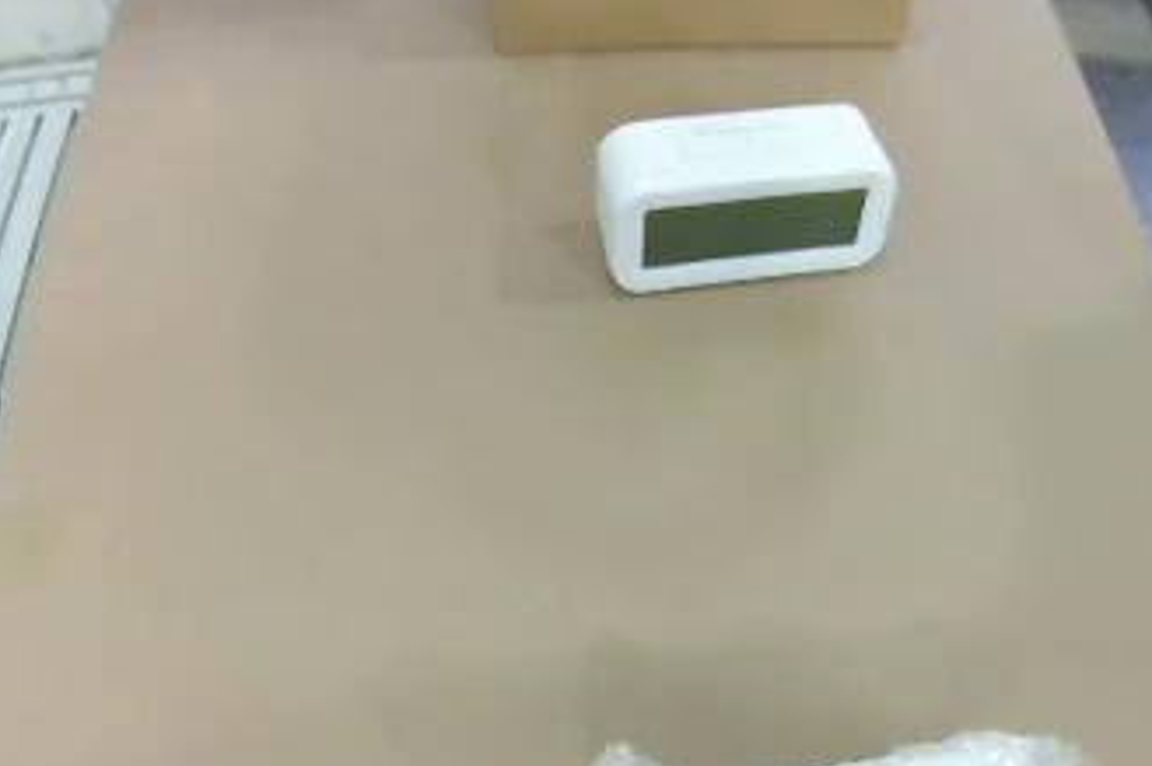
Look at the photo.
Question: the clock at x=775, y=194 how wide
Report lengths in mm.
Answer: 80 mm

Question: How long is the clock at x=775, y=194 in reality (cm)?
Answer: 13.8 cm

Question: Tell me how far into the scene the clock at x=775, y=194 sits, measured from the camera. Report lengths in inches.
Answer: 22.4 in

